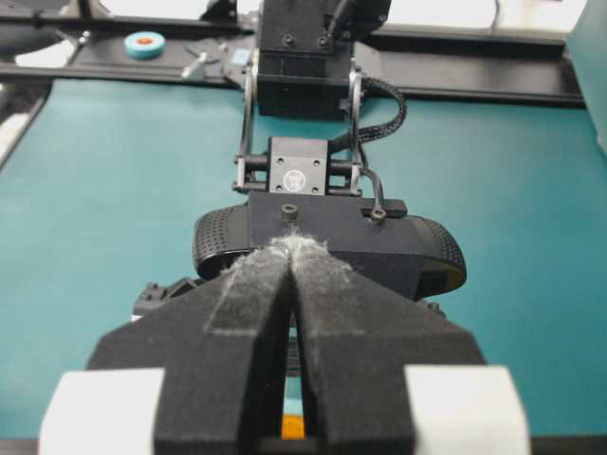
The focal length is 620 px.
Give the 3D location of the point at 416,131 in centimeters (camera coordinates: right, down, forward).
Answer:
(14.0, -12.6, 73.9)

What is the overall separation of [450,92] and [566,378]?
0.447m

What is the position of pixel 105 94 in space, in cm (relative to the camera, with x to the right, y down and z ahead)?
(-23.9, -17.5, 75.9)

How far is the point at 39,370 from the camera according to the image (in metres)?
0.447

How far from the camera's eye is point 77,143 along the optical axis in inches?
26.50

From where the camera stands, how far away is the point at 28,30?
884 mm

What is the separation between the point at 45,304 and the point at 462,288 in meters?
0.348

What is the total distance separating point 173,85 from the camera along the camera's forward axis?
78.8cm

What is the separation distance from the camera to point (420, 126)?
29.50 inches

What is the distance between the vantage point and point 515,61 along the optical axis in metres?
0.908

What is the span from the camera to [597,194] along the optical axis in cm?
66.2

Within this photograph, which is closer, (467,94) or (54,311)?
(54,311)

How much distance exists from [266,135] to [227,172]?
0.293 ft

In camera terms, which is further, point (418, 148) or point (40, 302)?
point (418, 148)

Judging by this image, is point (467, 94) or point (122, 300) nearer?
point (122, 300)

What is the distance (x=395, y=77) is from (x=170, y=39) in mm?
329

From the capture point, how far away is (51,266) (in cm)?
52.8

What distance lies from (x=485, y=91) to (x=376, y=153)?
0.218m

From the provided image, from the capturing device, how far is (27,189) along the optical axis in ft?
1.993

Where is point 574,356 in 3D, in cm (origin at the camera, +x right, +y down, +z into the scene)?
(21.7, 9.6, 48.8)

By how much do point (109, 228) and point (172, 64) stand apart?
0.344 meters
